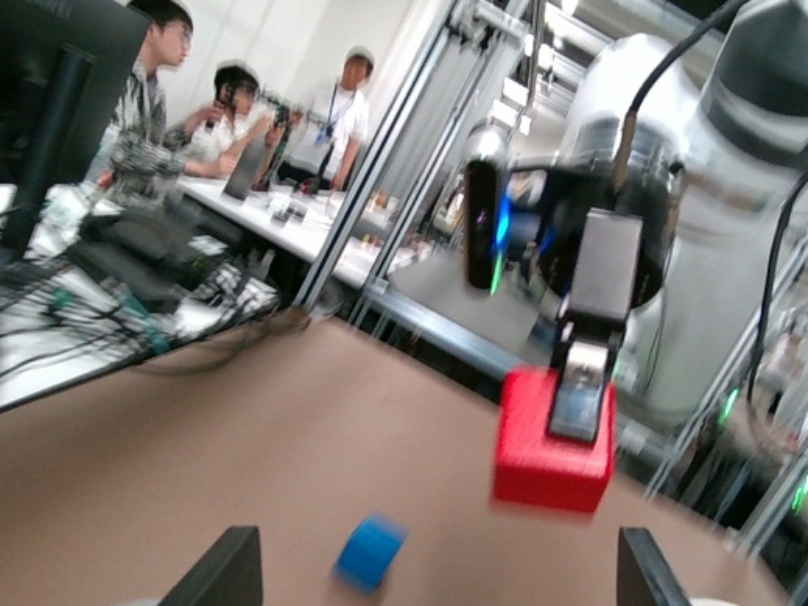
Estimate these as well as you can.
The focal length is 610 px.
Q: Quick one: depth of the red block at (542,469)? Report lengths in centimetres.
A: Roughly 31.2 cm from the viewpoint.
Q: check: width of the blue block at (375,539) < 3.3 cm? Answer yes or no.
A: No.
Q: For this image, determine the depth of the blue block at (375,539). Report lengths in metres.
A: 0.645 m, roughly.
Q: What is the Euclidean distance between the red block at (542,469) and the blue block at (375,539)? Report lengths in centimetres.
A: approx 39.7 cm
